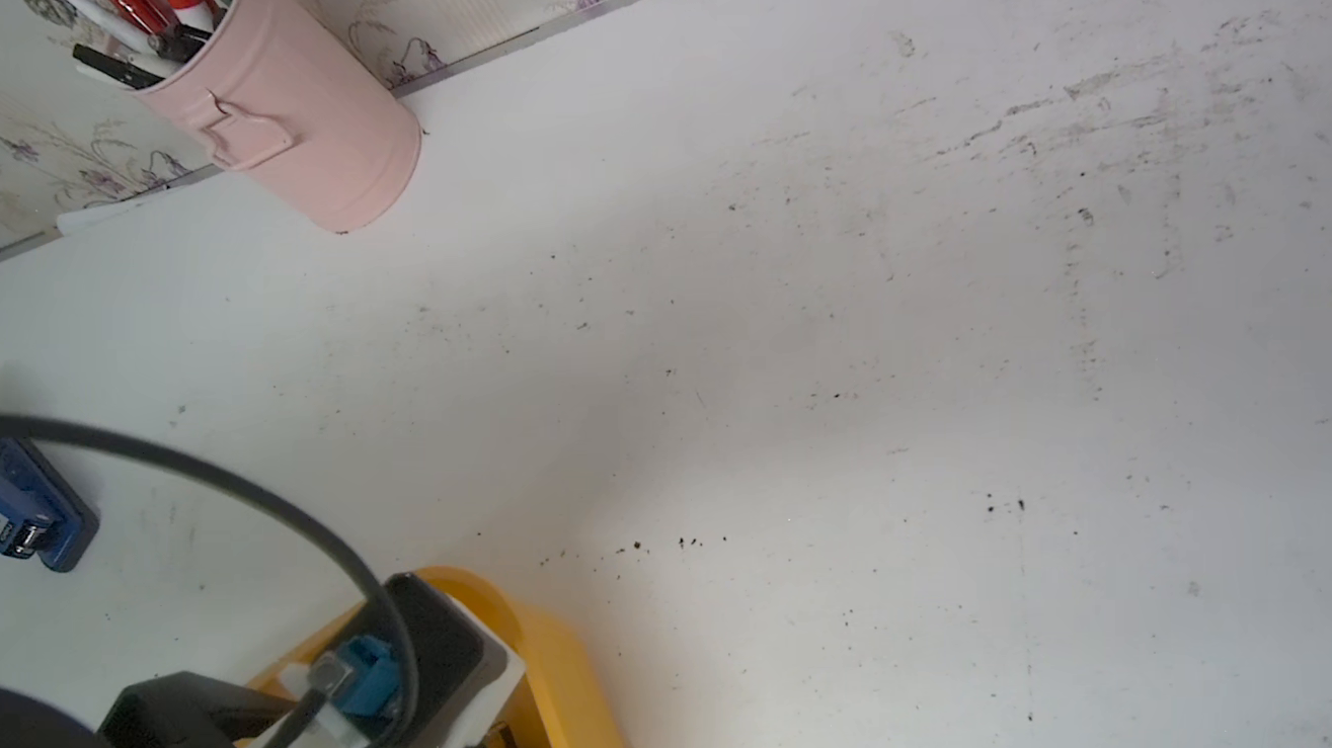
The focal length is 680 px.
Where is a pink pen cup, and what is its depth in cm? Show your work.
Position in the image: (287, 113)
Edge pixels: (242, 171), (344, 49)
Size in pixels = √((344 - 242)² + (171 - 49)²) = 159 px
Physical size ≈ 8.6 cm
Depth = focal length × physical size / size in pixels = 680 × 8.6 / 159 = 36.8 cm
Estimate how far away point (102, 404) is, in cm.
46.1
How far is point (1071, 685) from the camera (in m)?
0.253
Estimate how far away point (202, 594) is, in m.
0.390
